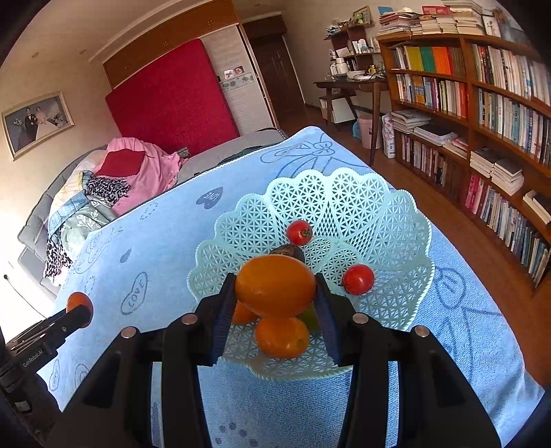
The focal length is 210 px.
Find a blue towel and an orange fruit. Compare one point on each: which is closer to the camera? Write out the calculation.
Blue towel: pixel (133, 266), depth ≈ 32.1 cm
Orange fruit: pixel (276, 286), depth ≈ 9.9 cm
Comparison: 9.9 < 32.1
Closer: orange fruit
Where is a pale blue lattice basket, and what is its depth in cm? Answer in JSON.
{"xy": [360, 221], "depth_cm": 21.4}
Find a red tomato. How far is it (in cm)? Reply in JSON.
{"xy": [358, 279], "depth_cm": 16.1}
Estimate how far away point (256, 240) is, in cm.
24.6
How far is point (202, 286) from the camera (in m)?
0.184
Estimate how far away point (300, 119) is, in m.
3.634
